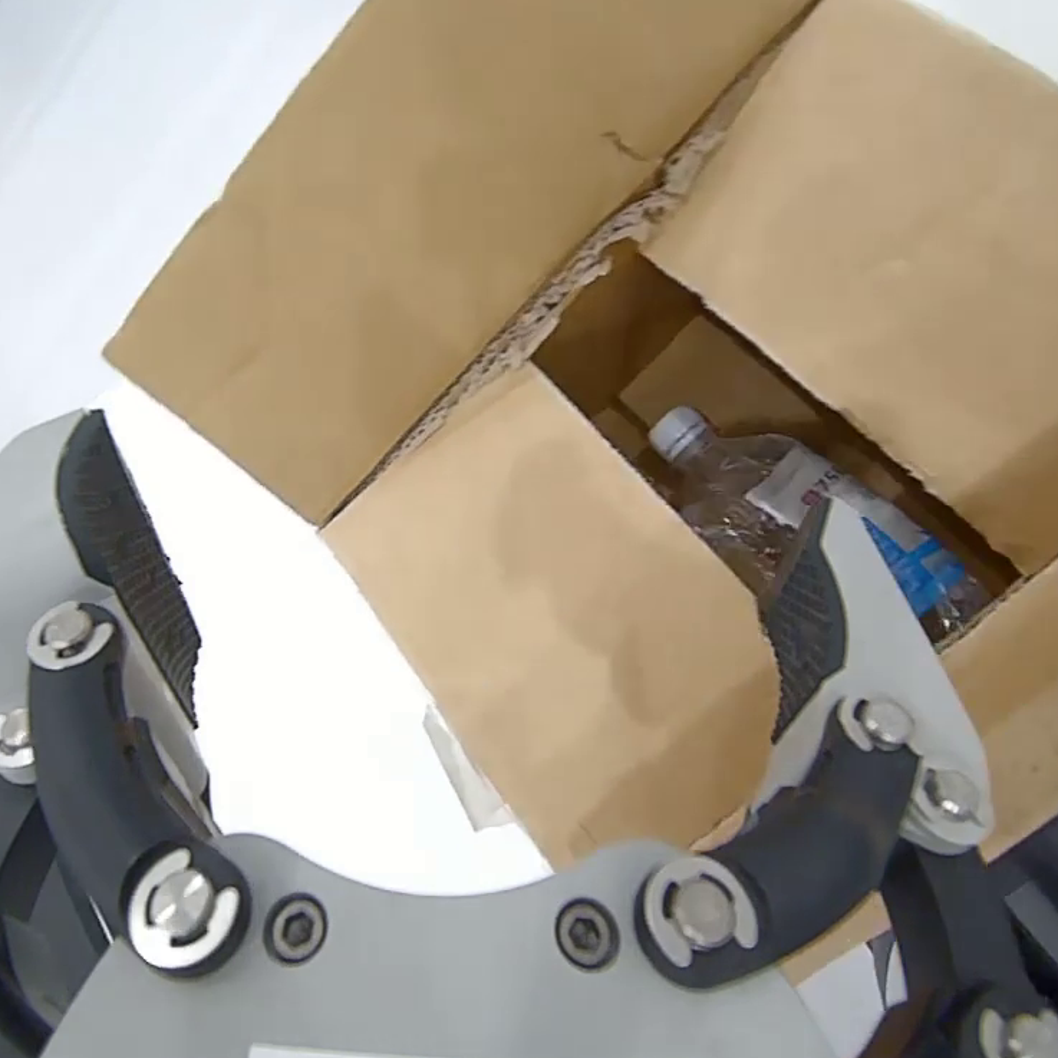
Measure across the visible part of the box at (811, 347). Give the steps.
True size ≈ 31.6 cm
Endpoints: (486, 775), (1024, 68)
Size in pixels = √((1024 − 486)² + (775 − 68)²) = 888 px
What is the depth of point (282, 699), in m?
0.505
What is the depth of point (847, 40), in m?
0.252
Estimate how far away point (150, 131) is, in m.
1.617
